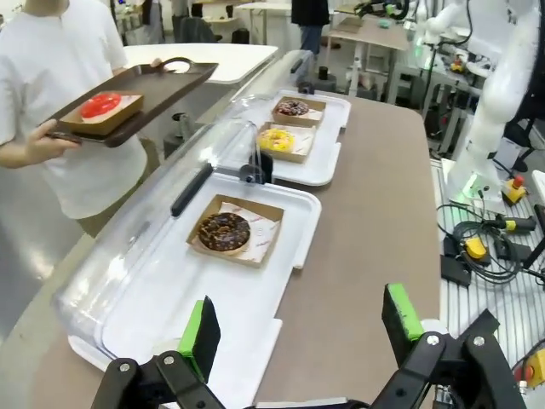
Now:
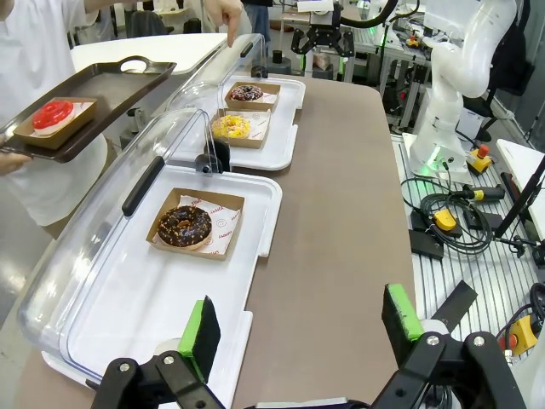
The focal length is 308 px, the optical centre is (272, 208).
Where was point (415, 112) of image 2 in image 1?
[455, 138]
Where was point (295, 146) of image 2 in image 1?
[337, 164]
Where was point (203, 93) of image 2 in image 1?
[252, 105]
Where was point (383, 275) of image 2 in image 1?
[411, 297]
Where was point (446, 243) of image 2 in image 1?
[475, 271]
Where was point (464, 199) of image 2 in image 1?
[496, 229]
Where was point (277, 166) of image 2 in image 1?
[318, 182]
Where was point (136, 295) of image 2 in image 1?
[171, 292]
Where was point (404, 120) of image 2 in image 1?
[444, 145]
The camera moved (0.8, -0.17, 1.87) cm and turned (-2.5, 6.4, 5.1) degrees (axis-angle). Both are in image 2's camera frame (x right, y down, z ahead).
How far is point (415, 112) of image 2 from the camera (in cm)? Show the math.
Same point in image 1: (455, 138)
Lens distortion: too large to triangulate
Depth ≈ 236.9 cm
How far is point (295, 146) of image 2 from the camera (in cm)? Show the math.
Same point in image 1: (337, 164)
Lens distortion: small
Without the rotation = (337, 164) rotated by (2.5, -6.4, -5.1) degrees = (297, 147)
Disparity in x = 297 − 295 = 2 px, too small to triangulate
Depth ≈ 72.3 cm
